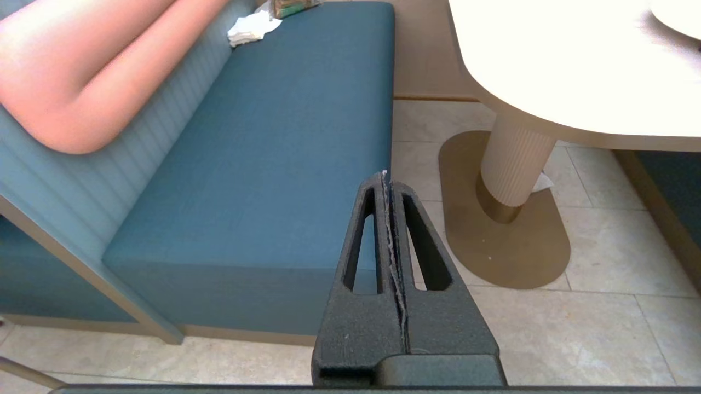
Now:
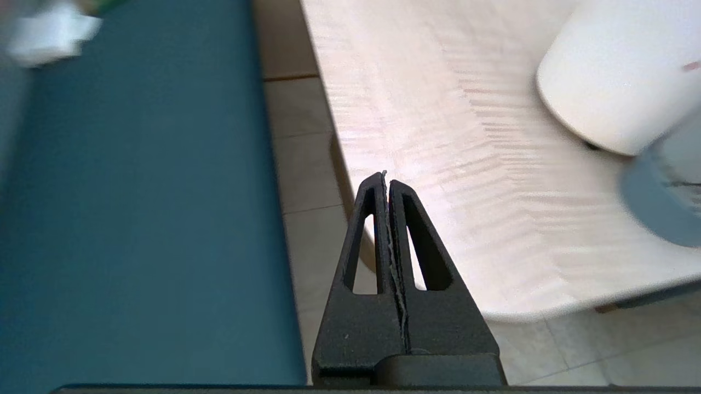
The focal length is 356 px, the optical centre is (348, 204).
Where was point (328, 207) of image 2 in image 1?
[428, 199]
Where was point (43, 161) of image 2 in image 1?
[227, 93]
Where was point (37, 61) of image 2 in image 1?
[238, 41]
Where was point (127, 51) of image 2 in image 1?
[296, 40]
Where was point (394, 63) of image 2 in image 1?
[509, 1]
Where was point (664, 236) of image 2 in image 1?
out of view
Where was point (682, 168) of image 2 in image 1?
out of view
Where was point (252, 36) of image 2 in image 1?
[390, 39]
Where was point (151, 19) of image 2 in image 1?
[317, 24]
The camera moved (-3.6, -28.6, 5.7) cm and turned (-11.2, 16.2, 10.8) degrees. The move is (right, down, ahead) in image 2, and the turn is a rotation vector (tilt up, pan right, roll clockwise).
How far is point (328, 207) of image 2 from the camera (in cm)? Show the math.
In image 1: (428, 199)
Lens distortion: small
Without the rotation = (428, 199) rotated by (11.2, -16.2, -10.8) degrees = (318, 124)
Parallax in y = 124 - 207 = -83 px
Pixels from centre = 124 - 204 = -80 px
Depth = (focal length * move down - pixels from centre * move ahead) / parallax = (356 * (-28.6) - (-80) * 5.7) / (-83) = (-10181.6 - (-456)) / (-83) = -9725.6 / (-83) = 117.2 cm
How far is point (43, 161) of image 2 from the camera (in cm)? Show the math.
In image 1: (227, 93)
Lens distortion: small
Without the rotation = (227, 93) rotated by (11.2, -16.2, -10.8) degrees = (48, 26)
Parallax in y = 26 - 161 = -135 px
Pixels from centre = 26 - 204 = -178 px
Depth = (focal length * move down - pixels from centre * move ahead) / parallax = (356 * (-28.6) - (-178) * 5.7) / (-135) = (-10181.6 - (-1014.6)) / (-135) = -9167 / (-135) = 67.9 cm
